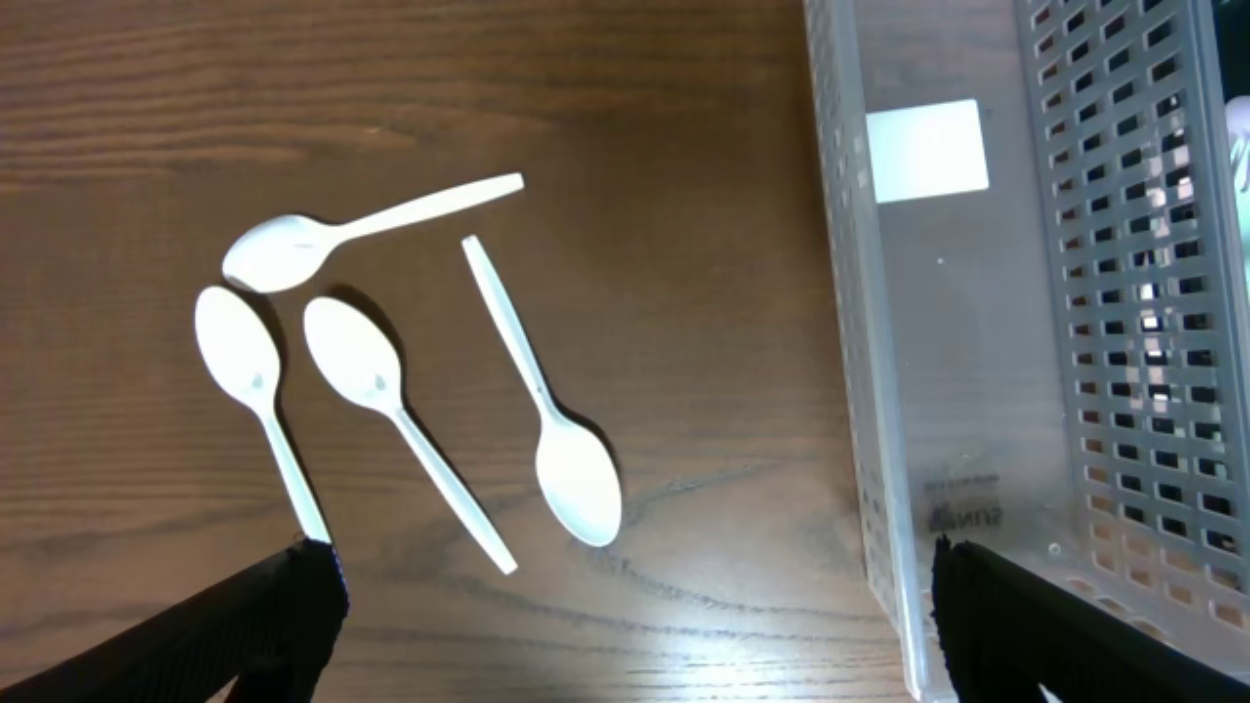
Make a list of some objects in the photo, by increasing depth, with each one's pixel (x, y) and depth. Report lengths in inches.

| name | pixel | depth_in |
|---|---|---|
| gray perforated basket | [1047, 368] | 12.1 |
| white plastic spoon | [577, 477] | 12.3 |
| white plastic spoon | [350, 352] | 12.6 |
| white plastic spoon | [237, 348] | 12.9 |
| white plastic spoon | [282, 252] | 13.0 |

